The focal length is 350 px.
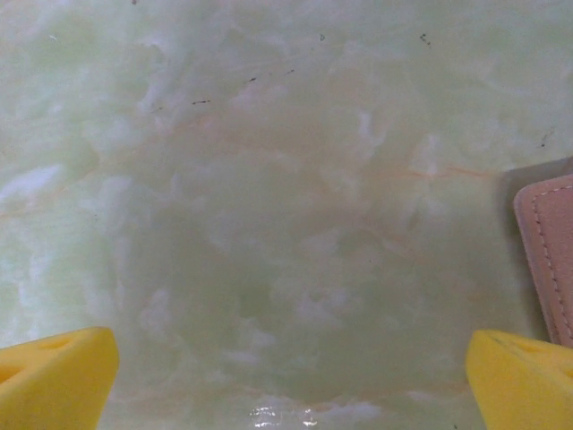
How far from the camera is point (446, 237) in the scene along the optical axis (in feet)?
0.32

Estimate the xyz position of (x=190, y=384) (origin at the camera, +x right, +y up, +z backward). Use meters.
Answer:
(-0.029, -0.052, -0.106)

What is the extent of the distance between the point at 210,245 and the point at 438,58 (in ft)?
0.28

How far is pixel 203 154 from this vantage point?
0.351 ft

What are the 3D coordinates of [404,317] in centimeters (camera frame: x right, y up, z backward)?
(3.3, -2.9, -9.8)

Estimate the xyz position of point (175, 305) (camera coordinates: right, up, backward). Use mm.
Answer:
(-34, -28, -107)

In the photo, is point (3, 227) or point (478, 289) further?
point (3, 227)

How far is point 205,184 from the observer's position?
0.350ft

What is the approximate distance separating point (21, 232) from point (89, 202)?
0.088 feet

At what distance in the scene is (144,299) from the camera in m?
0.11

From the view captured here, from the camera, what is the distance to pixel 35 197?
0.12 metres

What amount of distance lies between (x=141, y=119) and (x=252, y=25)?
45mm

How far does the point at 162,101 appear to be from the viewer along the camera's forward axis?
0.358 ft

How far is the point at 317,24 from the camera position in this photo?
0.337ft

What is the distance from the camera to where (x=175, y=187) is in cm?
10.8

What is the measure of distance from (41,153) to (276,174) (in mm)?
79

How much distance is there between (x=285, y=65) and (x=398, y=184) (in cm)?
4.8

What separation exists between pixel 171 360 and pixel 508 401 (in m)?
0.09

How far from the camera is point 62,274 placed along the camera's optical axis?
113 mm
